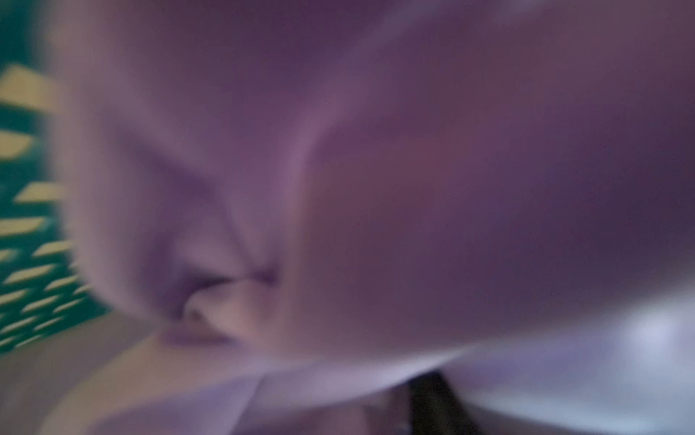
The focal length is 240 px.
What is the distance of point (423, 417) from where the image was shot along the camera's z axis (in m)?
0.069

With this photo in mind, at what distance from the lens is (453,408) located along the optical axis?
0.236 ft
